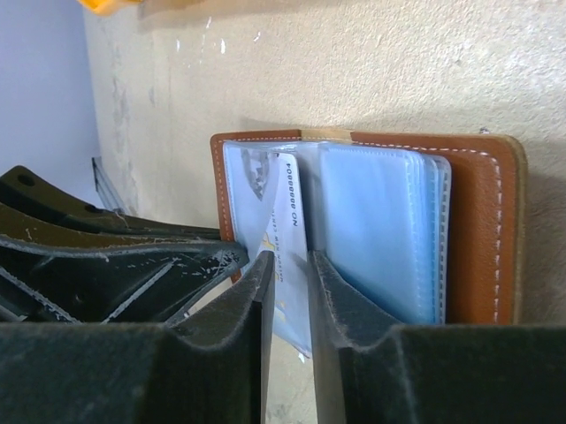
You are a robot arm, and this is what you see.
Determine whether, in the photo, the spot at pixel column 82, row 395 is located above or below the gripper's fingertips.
below

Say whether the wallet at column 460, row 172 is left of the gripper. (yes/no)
no

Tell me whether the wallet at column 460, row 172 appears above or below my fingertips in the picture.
above

